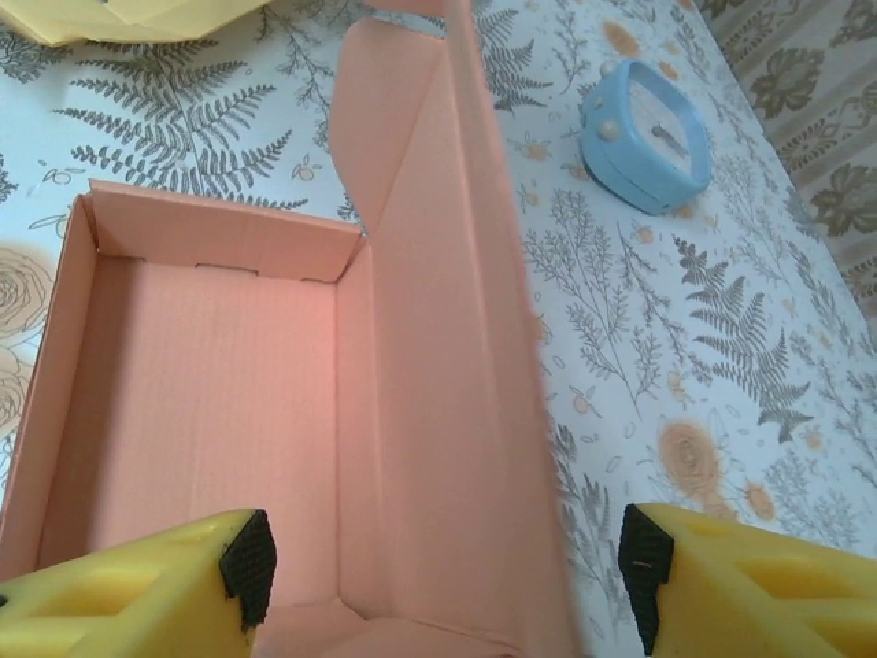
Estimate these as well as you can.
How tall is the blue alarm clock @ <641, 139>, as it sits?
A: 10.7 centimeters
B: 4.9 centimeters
B
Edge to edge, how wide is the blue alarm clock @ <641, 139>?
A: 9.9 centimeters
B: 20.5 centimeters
A
